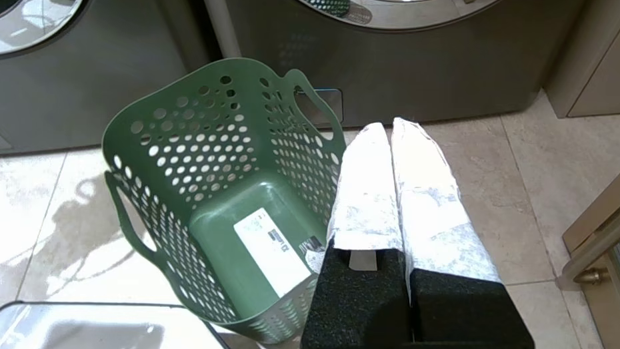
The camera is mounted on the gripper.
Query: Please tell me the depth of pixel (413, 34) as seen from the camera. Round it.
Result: It's 72 centimetres away.
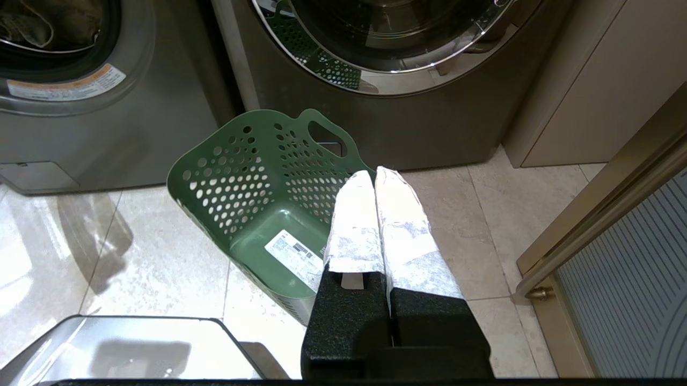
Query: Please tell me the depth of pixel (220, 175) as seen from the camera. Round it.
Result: It's 72 centimetres away.
